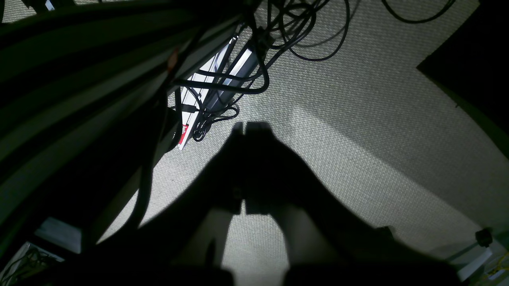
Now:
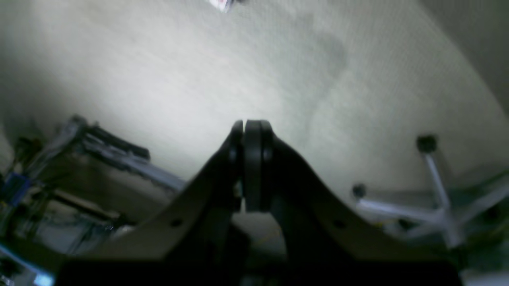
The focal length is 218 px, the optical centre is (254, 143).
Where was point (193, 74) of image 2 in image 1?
out of view
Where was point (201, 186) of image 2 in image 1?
on the gripper
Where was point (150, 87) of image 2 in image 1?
out of view
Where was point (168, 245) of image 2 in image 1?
on the gripper
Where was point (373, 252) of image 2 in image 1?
on the gripper
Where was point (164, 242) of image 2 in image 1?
on the gripper
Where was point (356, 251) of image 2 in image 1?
on the gripper
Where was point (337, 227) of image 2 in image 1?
on the gripper
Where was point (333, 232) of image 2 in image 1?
on the gripper
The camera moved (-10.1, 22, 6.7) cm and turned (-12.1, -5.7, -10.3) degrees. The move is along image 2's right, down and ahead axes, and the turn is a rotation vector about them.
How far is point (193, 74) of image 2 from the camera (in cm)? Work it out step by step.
Same point in image 1: out of view, so can't triangulate
Estimated depth ≈ 24.6 cm
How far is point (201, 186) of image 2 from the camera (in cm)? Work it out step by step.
Same point in image 1: it moves with the camera, so can't triangulate
Estimated depth ≈ 7.4 cm
